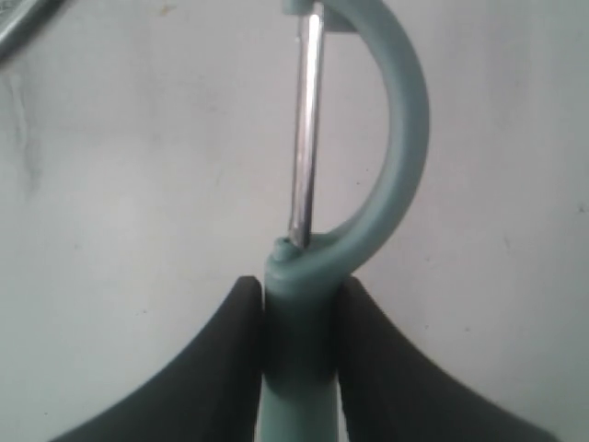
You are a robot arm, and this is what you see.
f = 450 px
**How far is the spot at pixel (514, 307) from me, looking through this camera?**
~162mm.

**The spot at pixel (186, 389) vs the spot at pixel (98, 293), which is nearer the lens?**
The spot at pixel (186, 389).

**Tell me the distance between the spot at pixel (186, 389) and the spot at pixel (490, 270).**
~126mm.

